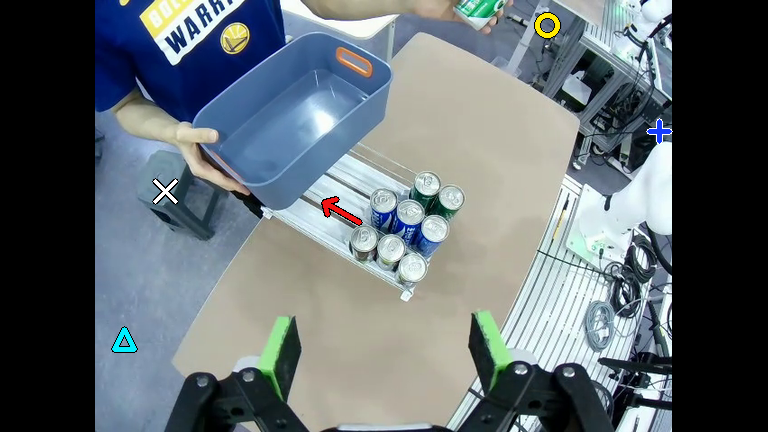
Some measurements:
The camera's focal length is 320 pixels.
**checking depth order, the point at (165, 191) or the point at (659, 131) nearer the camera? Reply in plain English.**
It looks like the point at (165, 191) is nearer.

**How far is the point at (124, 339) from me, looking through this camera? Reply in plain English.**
Close to 4.5 ft.

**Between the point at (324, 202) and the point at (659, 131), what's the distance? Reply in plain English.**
I get 6.6 ft.

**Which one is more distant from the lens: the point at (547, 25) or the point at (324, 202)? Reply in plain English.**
The point at (547, 25), it's more distant.

